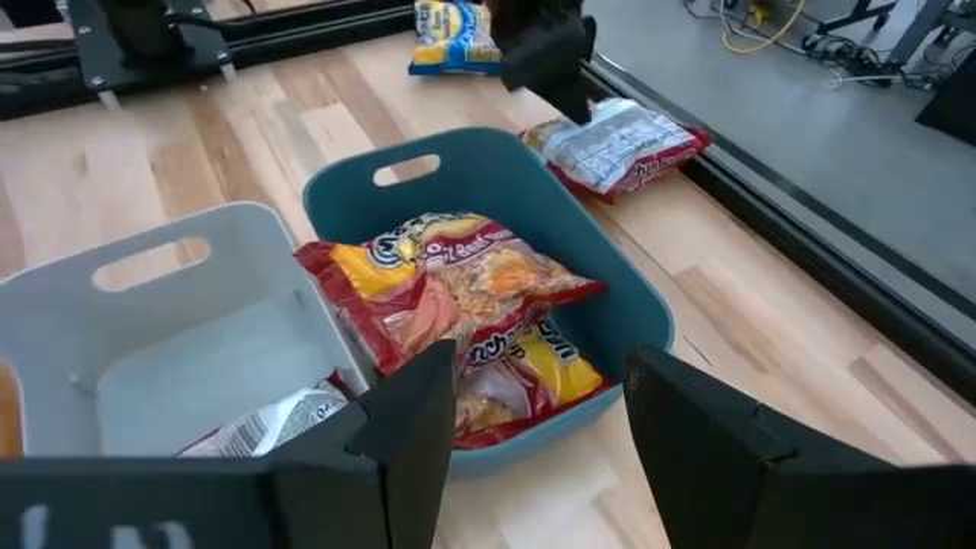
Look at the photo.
Q: Is the white bin at (x=154, y=359) positioned less than 14 cm from the arm's fingertips?
A: nope
Q: Say whether the arm needs to shift left or right to align with the teal bin at (x=490, y=180).
A: The side of the gripper that the teal bin at (x=490, y=180) is on is the left.
Q: What's the left-right separation from the fingertips to the packet at (x=607, y=154) in centimetres?
A: I need to move sideways to line up with the packet at (x=607, y=154), and the move is 7.7 cm right.
Q: Estimate how much forward motion is left before the fingertips come level with the teal bin at (x=490, y=180). [centimetres]
A: The along-axis distance from the fingertips to the teal bin at (x=490, y=180) works out to 27.3 cm.
Q: how far ahead of the gripper tips is the packet at (x=607, y=154) along its axis
[centimetres]
A: Along where the gripper points, the separation between its tips and the packet at (x=607, y=154) is 31.1 cm.
